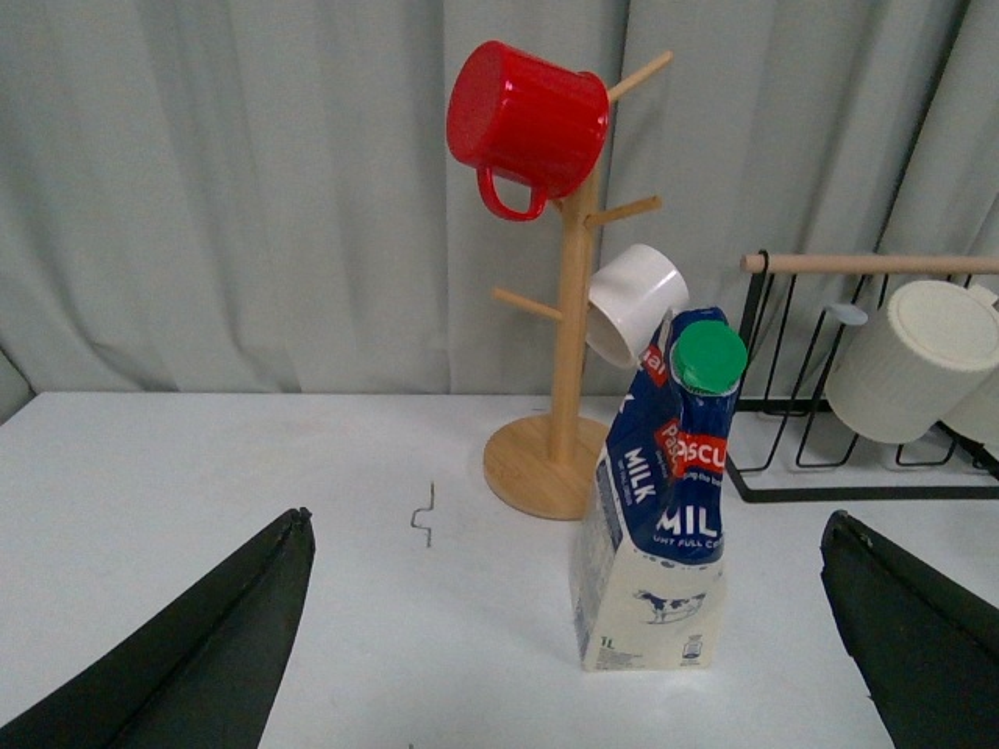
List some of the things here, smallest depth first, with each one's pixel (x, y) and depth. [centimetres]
milk carton: [648, 581]; 29.8 cm
red mug: [528, 119]; 31.9 cm
white mug: [932, 344]; 40.1 cm
white mug: [631, 295]; 43.6 cm
wooden mug tree: [540, 465]; 49.8 cm
black dish rack: [948, 465]; 53.0 cm

